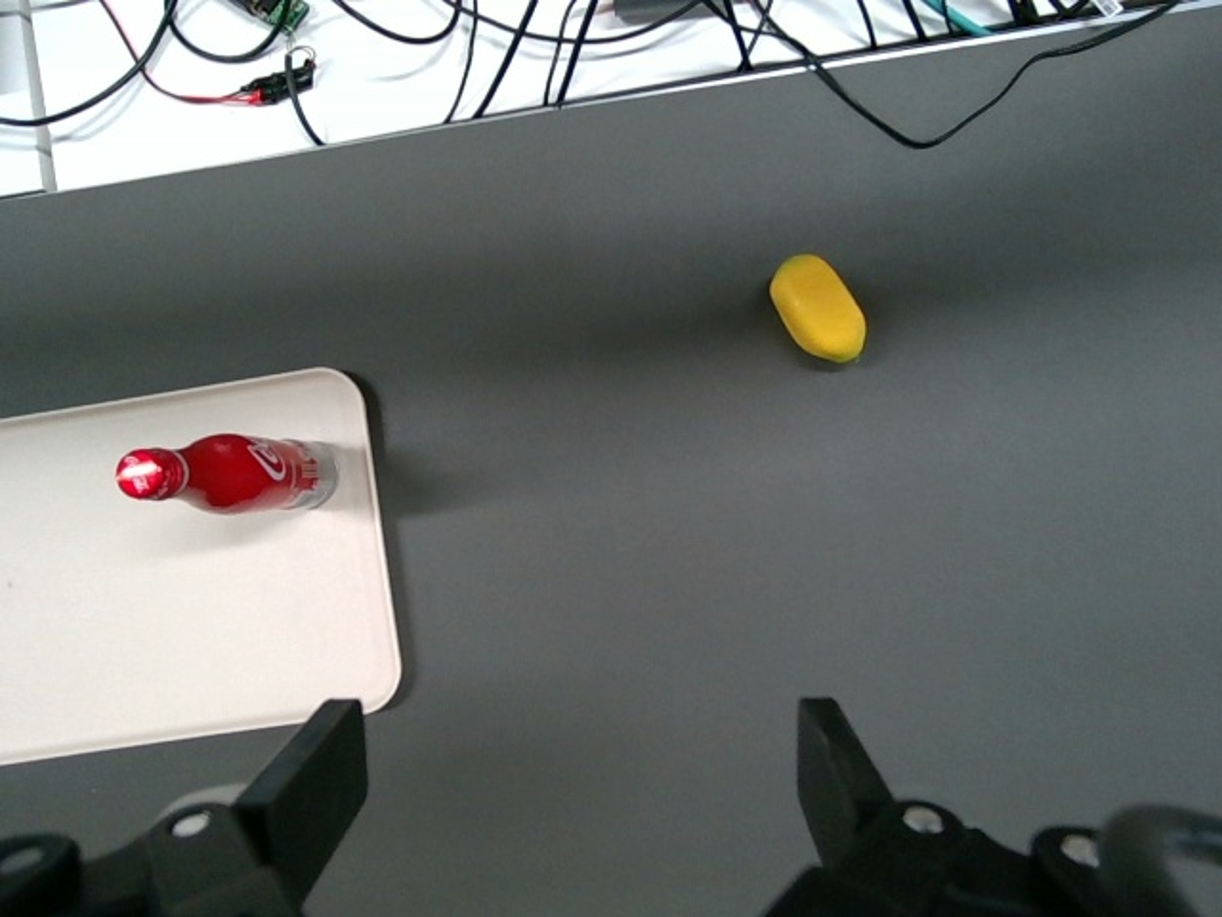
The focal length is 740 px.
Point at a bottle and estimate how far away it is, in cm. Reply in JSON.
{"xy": [226, 472], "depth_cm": 44.1}
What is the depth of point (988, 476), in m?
0.553
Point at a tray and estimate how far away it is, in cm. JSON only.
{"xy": [163, 621], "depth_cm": 57.2}
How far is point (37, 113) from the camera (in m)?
0.592
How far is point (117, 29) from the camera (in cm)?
59.1
